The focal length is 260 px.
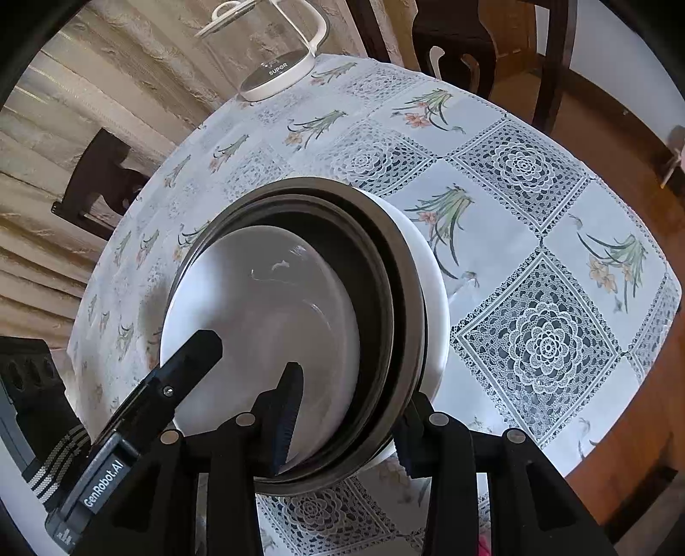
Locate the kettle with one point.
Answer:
(274,51)

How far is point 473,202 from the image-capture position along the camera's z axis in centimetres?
17.0

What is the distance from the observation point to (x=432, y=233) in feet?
0.575

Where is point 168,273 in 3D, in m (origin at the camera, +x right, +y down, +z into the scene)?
(-0.229, -0.035, 0.286)

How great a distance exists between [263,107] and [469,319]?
415mm

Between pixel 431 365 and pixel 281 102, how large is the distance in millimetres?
402

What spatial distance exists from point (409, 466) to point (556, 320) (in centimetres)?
13.9

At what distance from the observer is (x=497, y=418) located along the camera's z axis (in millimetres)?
131

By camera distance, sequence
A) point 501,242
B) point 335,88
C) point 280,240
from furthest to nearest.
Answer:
point 335,88 → point 501,242 → point 280,240

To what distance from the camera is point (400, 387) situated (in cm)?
9.0

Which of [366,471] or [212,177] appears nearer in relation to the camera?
[366,471]

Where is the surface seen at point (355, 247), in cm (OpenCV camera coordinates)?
(0.5, -2.3, 11.3)

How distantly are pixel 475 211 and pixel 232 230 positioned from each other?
0.166 metres

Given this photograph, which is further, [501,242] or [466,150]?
[466,150]

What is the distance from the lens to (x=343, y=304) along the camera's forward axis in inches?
4.25

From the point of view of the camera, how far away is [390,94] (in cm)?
23.2

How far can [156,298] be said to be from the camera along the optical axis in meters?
0.285

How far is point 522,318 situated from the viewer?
0.141 m
